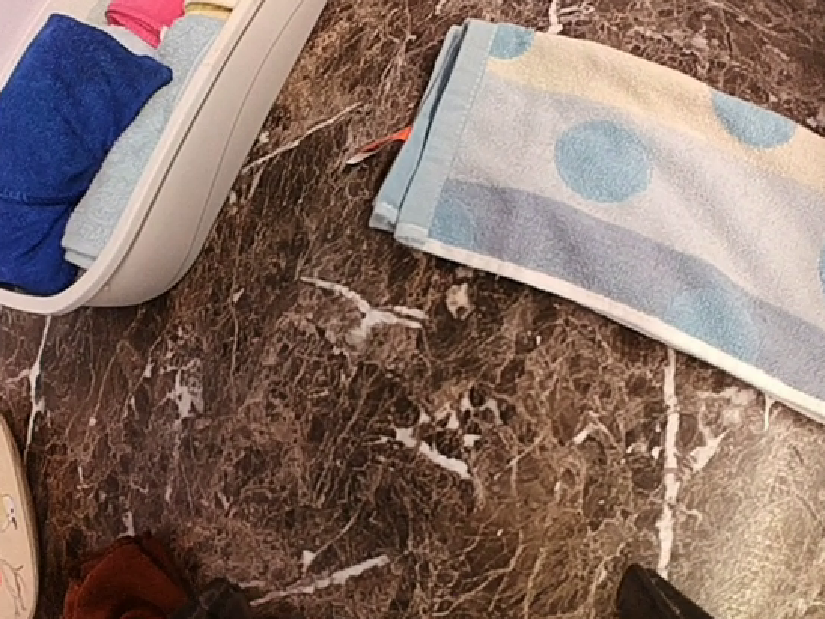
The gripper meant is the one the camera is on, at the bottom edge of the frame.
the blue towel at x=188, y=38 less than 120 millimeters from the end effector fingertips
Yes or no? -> No.
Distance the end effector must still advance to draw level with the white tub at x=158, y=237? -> Close to 16.3 centimeters.
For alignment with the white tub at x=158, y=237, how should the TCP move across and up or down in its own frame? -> Go 13.2 centimeters to the left and 3.8 centimeters up.
